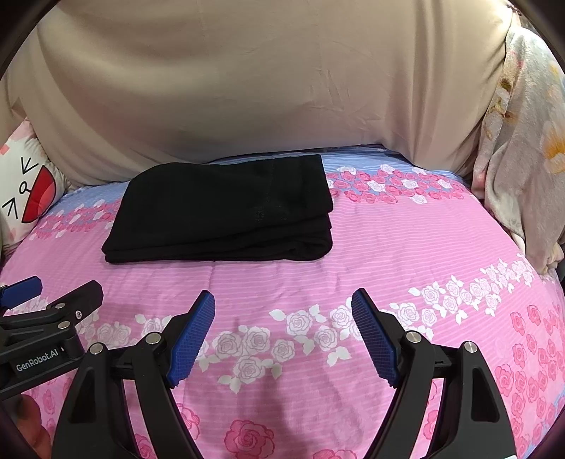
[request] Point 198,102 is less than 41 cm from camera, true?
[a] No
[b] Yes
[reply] [b] Yes
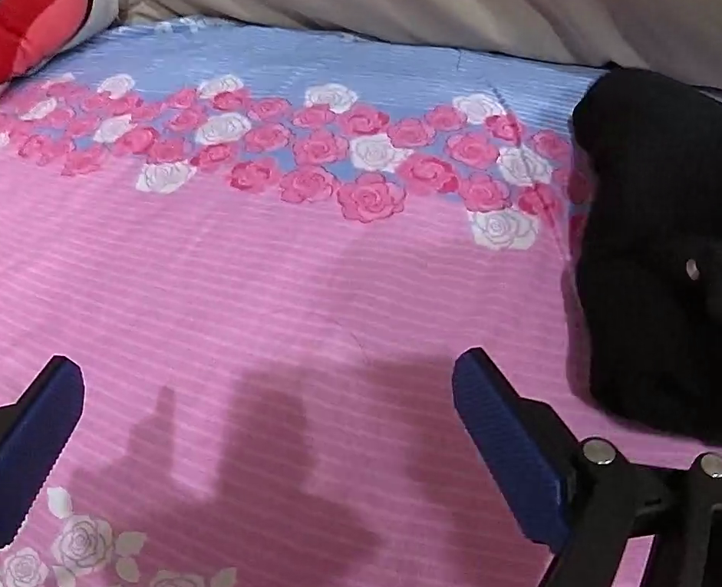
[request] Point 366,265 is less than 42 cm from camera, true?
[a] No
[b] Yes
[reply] [b] Yes
